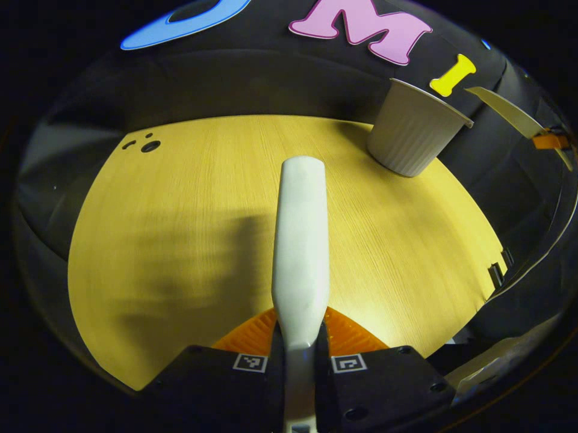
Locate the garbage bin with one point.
(415, 129)
